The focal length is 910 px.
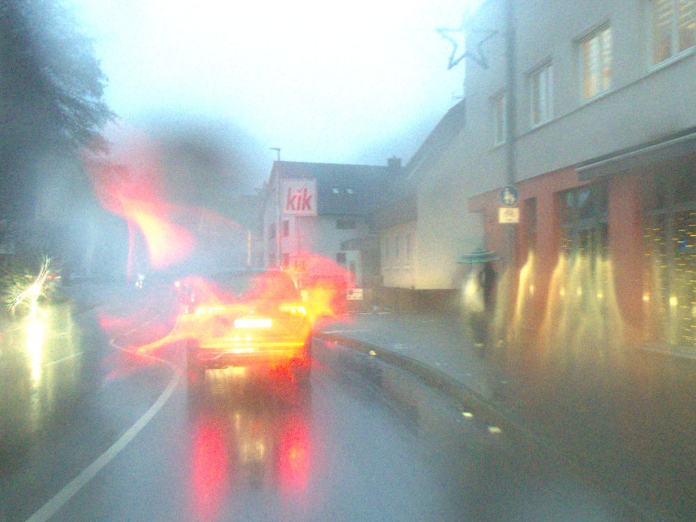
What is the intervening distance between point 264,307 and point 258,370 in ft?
2.71

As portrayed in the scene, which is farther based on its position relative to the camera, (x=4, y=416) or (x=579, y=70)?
(x=579, y=70)

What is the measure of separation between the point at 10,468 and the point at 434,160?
28.6 meters

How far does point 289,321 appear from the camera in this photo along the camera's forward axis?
12.6 meters

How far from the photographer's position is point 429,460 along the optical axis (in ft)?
113

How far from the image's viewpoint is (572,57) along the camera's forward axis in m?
18.0

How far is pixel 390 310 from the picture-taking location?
112 feet

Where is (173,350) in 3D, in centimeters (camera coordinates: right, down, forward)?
(-234, 115, 1236)

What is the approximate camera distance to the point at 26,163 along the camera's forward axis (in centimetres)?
3393

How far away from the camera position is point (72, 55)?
4071 centimetres

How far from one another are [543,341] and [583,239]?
2.65 m

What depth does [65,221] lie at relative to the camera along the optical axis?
44.6 metres

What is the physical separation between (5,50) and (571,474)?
3216 cm

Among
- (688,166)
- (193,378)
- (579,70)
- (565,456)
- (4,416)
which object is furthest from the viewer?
(579,70)

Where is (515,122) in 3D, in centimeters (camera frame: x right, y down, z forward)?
(399, -314, 2152)

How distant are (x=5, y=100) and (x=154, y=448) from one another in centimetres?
2939

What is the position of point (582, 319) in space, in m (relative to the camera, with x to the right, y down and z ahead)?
(4.77, 1.13, 18.32)

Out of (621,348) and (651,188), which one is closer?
(621,348)

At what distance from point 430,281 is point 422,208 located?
265 cm

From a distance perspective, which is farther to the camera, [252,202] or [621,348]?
[621,348]

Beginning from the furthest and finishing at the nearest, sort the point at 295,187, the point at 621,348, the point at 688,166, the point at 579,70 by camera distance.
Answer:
the point at 295,187 > the point at 579,70 > the point at 621,348 > the point at 688,166

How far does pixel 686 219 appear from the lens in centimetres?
1384

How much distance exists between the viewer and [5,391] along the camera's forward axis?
812cm
